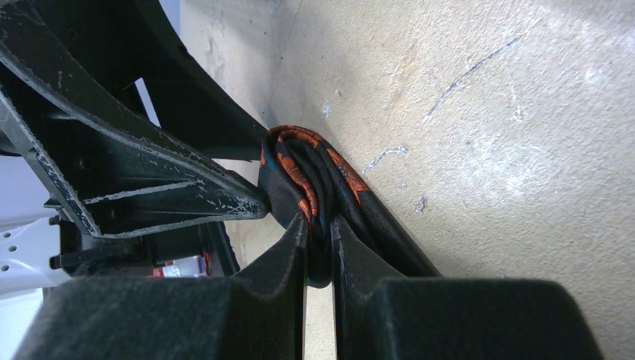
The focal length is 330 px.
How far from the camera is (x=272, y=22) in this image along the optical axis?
201mm

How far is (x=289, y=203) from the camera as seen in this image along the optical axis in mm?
146

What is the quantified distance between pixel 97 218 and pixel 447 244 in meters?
0.153

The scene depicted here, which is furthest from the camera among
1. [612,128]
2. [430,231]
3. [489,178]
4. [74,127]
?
[74,127]

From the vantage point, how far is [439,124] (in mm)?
104

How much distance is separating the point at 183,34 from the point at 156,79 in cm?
33.8

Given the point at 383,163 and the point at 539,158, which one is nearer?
the point at 539,158

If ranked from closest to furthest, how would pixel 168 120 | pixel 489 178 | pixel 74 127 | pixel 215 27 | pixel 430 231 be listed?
1. pixel 489 178
2. pixel 430 231
3. pixel 74 127
4. pixel 168 120
5. pixel 215 27

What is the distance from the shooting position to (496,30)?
8.4 centimetres

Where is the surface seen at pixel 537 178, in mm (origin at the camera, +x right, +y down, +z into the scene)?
(53, -2, 80)

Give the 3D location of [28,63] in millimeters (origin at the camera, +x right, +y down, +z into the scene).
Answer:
(-96, -40, 105)

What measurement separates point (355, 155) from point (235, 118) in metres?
0.080

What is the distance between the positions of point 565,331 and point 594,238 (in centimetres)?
5.5

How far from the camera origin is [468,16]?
0.091m

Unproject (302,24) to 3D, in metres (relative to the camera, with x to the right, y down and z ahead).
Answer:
(-0.011, -0.084, 0.170)

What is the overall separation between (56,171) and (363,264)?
129 millimetres

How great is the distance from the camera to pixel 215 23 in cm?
30.9

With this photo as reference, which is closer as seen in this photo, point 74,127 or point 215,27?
point 74,127

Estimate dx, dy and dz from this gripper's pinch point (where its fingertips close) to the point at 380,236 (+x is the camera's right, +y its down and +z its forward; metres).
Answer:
(0.023, 0.004, -0.025)

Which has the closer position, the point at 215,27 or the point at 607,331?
the point at 607,331

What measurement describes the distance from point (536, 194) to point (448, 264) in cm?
3.7

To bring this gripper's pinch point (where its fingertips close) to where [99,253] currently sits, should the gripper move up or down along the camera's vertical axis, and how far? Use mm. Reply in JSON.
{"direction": "down", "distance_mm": 53}

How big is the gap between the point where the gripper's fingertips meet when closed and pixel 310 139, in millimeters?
40

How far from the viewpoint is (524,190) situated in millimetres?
83

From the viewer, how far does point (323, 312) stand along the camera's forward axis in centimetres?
18.8

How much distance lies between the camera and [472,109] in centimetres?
9.3

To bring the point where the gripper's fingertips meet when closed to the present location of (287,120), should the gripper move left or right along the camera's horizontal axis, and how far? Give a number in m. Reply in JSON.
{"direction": "left", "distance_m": 0.020}
